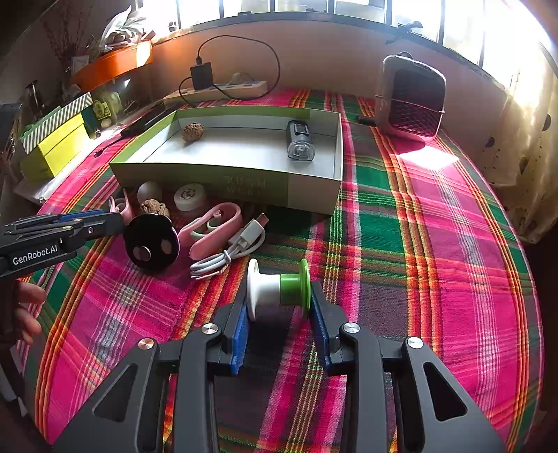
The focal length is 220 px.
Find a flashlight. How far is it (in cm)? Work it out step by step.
Position in the image: (300, 139)
Opposite edges: (288, 141), (311, 140)
Apparent size = sqrt((311 - 288)^2 + (141 - 140)^2) = 23 px
Actual size ≈ 2.3 cm
Distance = focal length * actual size / apparent size = 220 * 2.3 / 23 = 22.0 cm
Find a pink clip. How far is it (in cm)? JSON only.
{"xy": [212, 227], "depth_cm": 14.3}
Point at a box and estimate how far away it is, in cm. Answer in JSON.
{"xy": [244, 181], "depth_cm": 16.1}
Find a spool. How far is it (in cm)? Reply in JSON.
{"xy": [279, 289], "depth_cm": 9.9}
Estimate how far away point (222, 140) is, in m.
0.249
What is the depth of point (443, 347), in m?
0.094
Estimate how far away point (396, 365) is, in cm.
6.1
